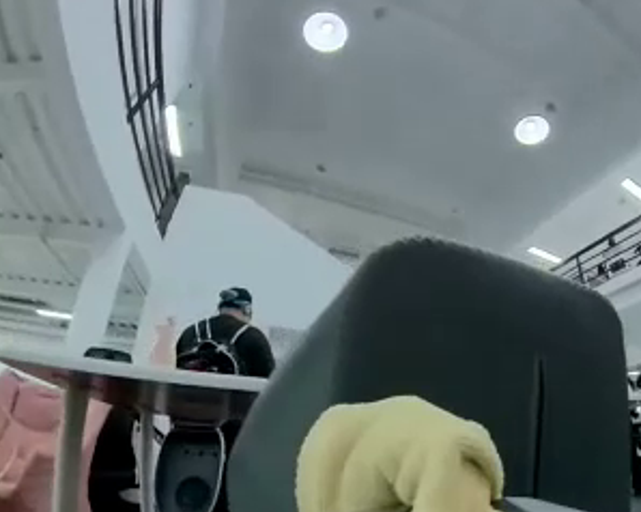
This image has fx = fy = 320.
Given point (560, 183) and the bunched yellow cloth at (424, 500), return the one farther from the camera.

Point (560, 183)

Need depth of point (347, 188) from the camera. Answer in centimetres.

764.5 centimetres

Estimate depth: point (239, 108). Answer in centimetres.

607.3 centimetres

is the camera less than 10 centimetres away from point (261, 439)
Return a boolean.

False

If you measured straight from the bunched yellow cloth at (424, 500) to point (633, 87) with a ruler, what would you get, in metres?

6.538 metres

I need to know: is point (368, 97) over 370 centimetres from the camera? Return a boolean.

True

